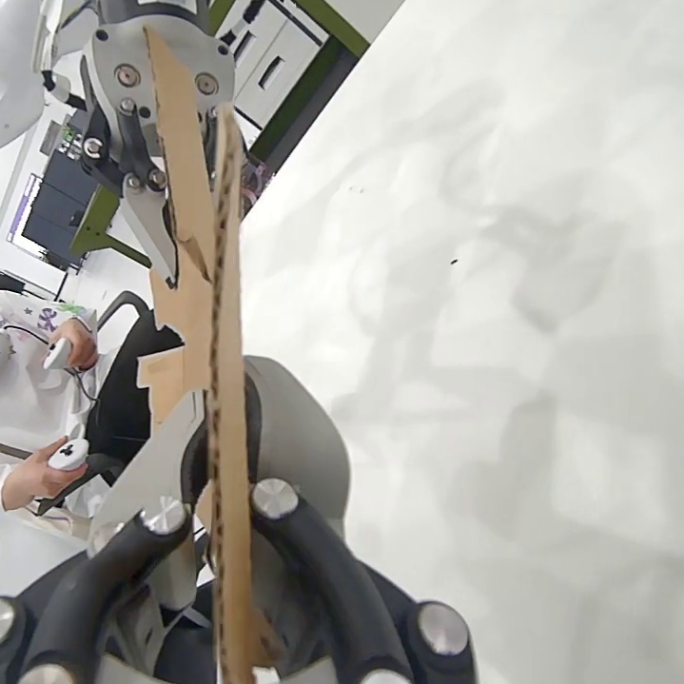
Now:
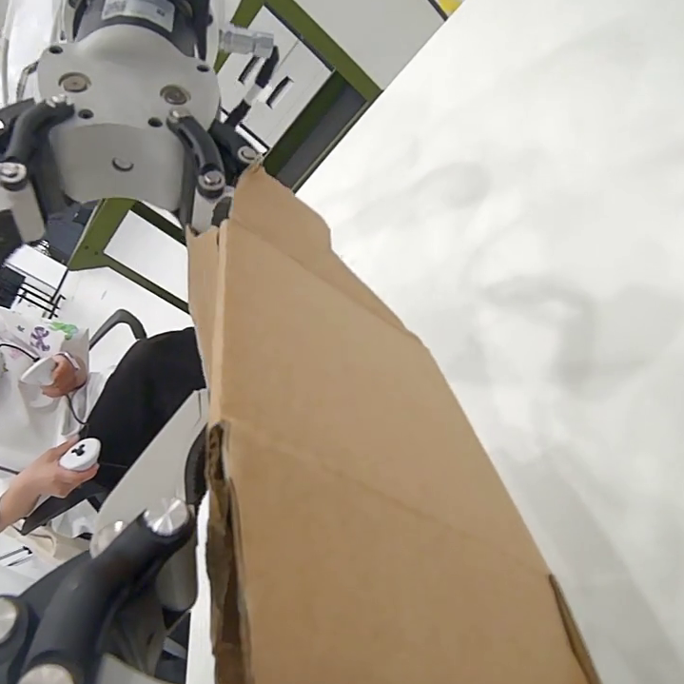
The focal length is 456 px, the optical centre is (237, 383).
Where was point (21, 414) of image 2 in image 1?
[30, 396]
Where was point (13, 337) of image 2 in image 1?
[20, 319]
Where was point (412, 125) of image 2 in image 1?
[410, 55]
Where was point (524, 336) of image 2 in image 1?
[541, 215]
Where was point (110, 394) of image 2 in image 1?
[117, 373]
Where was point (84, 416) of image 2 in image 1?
[94, 393]
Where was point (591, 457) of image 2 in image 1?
[621, 307]
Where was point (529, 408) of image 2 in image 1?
[552, 279]
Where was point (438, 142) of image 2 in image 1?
[437, 64]
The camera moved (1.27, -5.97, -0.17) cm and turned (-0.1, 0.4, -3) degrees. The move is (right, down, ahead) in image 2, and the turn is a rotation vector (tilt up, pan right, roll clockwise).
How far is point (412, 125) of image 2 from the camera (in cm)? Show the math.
Same point in image 1: (410, 55)
Lens distortion: too large to triangulate
Estimated depth ≈ 42.1 cm
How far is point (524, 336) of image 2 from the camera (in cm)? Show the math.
Same point in image 1: (541, 215)
Lens distortion: too large to triangulate
Estimated depth ≈ 25.2 cm
